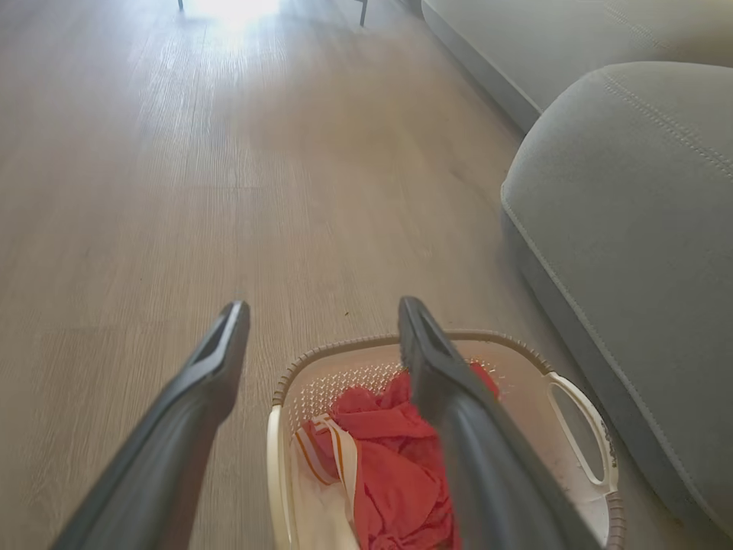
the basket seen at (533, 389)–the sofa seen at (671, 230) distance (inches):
9
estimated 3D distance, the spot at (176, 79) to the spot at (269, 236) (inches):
27
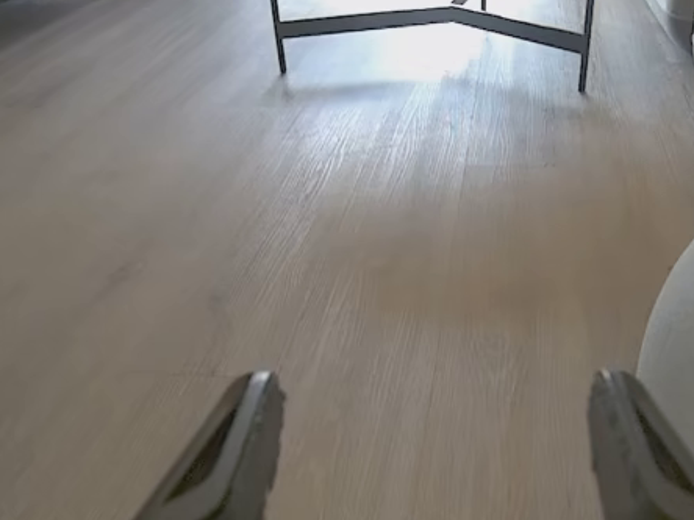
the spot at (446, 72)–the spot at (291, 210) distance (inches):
28
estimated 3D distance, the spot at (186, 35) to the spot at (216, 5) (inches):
13
